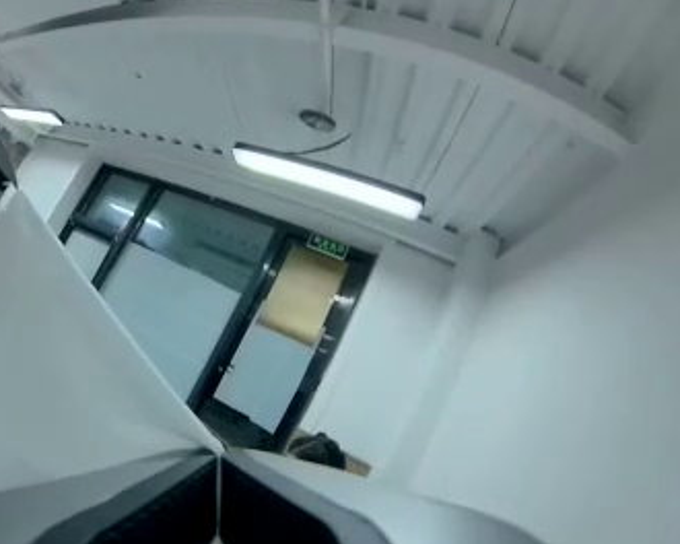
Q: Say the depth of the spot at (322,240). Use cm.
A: 274.8 cm from the camera.
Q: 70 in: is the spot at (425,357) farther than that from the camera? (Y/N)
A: Y.
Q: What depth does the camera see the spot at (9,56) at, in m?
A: Close to 1.622 m.
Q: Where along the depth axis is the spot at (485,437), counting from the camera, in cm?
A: I'd estimate 147.1 cm.
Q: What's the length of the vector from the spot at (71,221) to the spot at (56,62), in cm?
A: 192.0 cm
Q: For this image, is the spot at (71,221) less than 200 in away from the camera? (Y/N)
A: Y.
